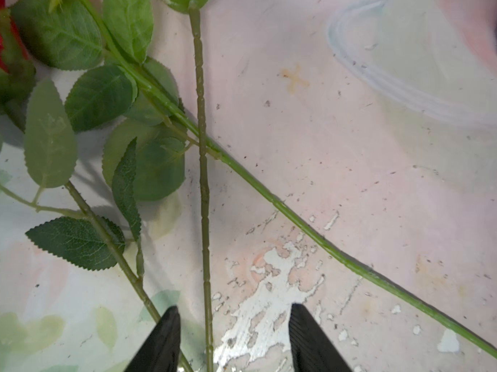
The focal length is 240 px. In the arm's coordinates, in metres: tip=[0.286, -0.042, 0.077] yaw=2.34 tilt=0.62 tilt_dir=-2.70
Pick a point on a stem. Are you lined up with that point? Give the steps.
Stem: pixel (194, 12)
Spot straight below the gripper: (212, 263)
Error right in the picture ≈ -0.015 m
Error up in the picture ≈ 0.162 m
Picture right, in the arm's axes = (cos(yaw), sin(yaw)) = (cos(2.34), sin(2.34)) = (-0.696, 0.718)
Picture up, in the arm's axes = (-sin(yaw), cos(yaw)) = (-0.718, -0.696)
Move = error right * picture right + error up * picture up = -0.015 * (-0.696, 0.718) + 0.162 * (-0.718, -0.696) = (-0.106, -0.124) m
Goal = tip + move = (0.286, -0.042) + (-0.106, -0.124) = (0.180, -0.166) m
Length of the move = sqrt((-0.106)^2 + (-0.124)^2) = 0.163 m
Lined up (within 0.02 m)? 0.163 >= 0.02, so no
